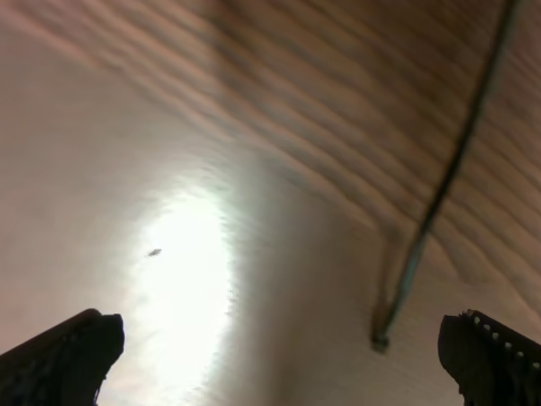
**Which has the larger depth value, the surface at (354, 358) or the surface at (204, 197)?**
surface at (354, 358)

